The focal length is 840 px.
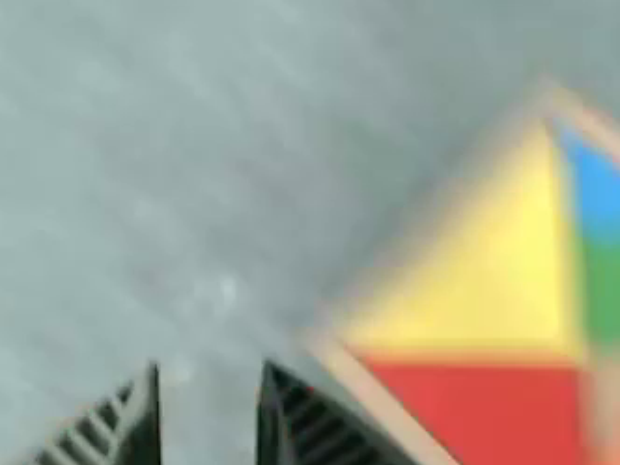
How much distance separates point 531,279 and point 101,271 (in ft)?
0.491

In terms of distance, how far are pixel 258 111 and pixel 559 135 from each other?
0.331 feet

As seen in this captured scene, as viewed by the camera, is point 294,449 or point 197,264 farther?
point 197,264

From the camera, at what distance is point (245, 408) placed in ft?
0.916

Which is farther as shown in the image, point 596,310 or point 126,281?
point 126,281

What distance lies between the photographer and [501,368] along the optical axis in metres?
0.257

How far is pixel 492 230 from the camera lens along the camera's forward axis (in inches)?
10.56

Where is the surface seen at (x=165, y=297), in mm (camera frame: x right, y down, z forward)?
(-51, 23, 296)

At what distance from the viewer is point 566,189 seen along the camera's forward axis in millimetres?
266

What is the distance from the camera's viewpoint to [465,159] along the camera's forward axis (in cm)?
27.8

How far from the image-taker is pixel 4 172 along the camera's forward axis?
324mm

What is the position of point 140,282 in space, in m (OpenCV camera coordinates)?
(-0.061, 0.018, 0.299)

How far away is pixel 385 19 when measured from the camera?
296 mm

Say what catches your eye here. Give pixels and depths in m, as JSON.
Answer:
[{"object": "tray", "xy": [450, 454], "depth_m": 0.254}]

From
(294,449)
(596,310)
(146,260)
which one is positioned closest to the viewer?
(294,449)

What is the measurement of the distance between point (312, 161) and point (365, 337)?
0.212ft

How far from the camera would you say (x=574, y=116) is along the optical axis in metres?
0.272

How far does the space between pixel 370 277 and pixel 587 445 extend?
82mm
